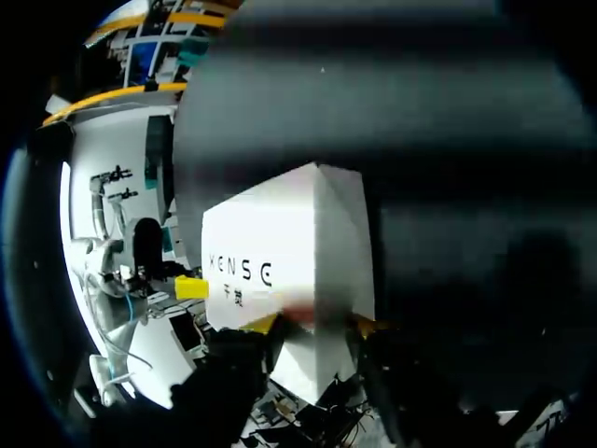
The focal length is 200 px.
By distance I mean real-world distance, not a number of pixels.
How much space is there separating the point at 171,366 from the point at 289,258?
3.67 meters

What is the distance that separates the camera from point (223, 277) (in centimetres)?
17.0

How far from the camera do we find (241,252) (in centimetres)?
14.3

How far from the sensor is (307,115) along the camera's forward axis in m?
0.13

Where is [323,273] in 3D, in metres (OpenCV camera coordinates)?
(0.006, 0.017, 0.095)

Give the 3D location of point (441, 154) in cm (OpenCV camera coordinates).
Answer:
(7.0, -4.6, 8.1)

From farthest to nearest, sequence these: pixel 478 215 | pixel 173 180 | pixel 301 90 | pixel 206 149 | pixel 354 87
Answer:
pixel 173 180 → pixel 206 149 → pixel 301 90 → pixel 354 87 → pixel 478 215

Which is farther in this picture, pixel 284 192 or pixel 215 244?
pixel 215 244

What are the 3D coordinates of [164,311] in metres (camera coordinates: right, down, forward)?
(-1.300, 0.633, 1.277)

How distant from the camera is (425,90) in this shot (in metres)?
0.07

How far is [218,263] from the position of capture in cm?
17.8

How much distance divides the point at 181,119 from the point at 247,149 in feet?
1.72

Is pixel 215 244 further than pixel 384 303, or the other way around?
pixel 215 244

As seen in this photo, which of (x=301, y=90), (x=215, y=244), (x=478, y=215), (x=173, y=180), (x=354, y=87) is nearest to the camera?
(x=478, y=215)

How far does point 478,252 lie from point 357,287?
0.07m

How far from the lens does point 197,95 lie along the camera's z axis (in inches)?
12.60

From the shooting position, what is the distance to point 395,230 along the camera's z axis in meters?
0.11

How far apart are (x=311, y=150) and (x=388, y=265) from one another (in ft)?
0.33

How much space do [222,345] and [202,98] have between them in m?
0.46

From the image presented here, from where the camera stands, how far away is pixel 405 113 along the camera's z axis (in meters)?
0.09

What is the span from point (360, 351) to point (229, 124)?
28.9 centimetres

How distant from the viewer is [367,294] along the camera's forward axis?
0.389 ft
